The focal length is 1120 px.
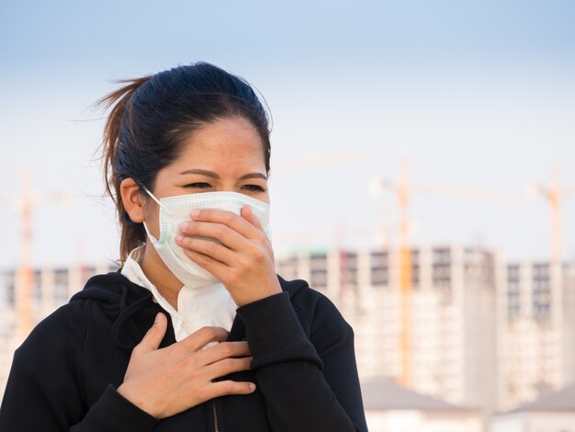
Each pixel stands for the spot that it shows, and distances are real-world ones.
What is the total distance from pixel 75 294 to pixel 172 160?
0.34 meters

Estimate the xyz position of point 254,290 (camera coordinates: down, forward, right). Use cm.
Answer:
(14, 212, -6)

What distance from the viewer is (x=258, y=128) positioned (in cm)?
231

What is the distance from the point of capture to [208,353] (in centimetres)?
218

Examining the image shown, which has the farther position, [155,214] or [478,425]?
[478,425]

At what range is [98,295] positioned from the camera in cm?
229

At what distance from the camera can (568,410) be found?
8.11 meters

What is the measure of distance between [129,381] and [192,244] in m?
0.29

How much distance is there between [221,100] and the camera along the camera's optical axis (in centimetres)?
230

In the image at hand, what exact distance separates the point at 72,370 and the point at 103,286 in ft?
0.68

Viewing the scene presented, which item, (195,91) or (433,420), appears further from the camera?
(433,420)

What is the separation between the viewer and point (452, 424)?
1057 cm

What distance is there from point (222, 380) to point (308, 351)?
0.72ft

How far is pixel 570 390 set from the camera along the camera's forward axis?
29.2ft

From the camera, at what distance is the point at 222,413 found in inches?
84.6

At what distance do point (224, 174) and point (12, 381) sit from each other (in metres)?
0.58

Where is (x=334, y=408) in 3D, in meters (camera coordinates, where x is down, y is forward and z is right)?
(0.36, 2.09, 0.09)

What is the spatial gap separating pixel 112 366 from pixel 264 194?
46cm

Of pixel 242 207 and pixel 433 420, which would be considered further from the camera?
pixel 433 420

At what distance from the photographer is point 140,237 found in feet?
8.16

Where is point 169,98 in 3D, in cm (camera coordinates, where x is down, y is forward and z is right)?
(-24, 232, -24)
